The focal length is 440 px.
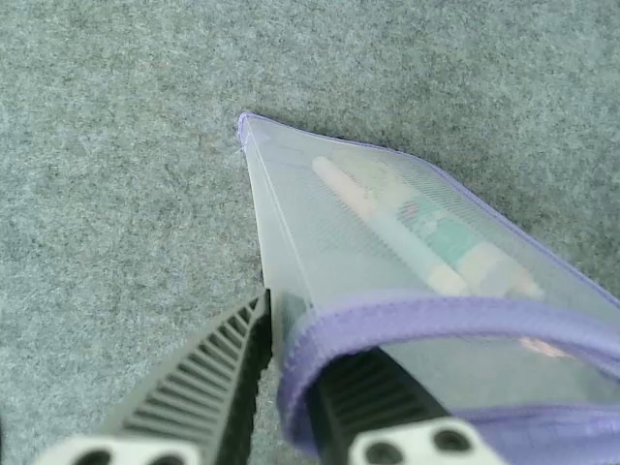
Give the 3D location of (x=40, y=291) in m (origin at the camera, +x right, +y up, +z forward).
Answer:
(-0.163, -0.035, 0.267)

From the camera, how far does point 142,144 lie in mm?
276

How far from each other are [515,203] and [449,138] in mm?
67

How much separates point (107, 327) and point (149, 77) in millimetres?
159

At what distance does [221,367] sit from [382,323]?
3.8 cm

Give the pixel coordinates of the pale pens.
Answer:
[408, 232]

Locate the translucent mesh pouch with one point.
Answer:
(320, 224)

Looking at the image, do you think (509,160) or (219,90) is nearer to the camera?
(219,90)

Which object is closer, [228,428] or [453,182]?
[228,428]

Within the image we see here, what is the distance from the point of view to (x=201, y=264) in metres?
0.28

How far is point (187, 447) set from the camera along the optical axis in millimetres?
72

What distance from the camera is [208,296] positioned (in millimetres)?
280

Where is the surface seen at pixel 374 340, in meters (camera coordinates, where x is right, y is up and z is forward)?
(0.015, -0.024, 0.099)

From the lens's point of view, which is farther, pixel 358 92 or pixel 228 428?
pixel 358 92

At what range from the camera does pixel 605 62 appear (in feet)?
1.05

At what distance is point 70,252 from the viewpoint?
0.27 metres

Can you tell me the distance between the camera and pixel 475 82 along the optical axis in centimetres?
30.6

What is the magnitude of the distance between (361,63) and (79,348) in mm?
257

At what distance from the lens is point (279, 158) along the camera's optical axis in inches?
9.01
